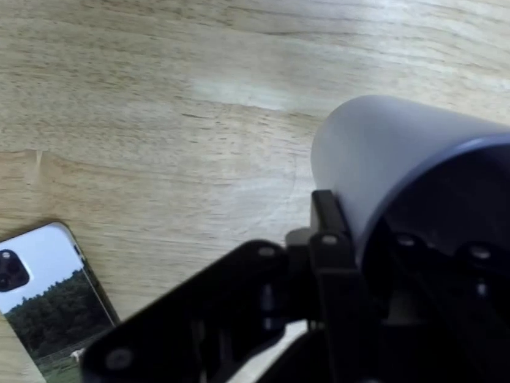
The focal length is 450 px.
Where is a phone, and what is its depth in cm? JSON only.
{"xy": [36, 275], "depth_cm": 33.8}
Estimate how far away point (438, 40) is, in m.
0.319
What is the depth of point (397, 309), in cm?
11.9
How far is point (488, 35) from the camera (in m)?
0.321
